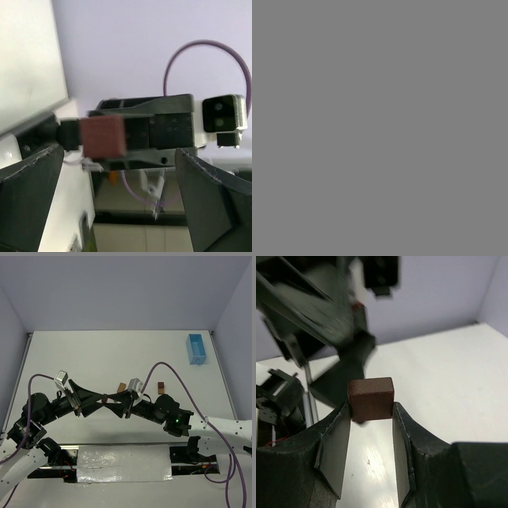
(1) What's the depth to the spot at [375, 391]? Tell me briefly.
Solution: I'd estimate 13.4 centimetres.
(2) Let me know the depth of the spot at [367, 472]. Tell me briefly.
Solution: Roughly 40.4 centimetres from the viewpoint.
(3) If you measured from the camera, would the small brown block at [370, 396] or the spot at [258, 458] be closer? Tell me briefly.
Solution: The spot at [258, 458] is closest.
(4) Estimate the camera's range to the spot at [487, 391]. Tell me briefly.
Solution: Its depth is about 55.6 centimetres.
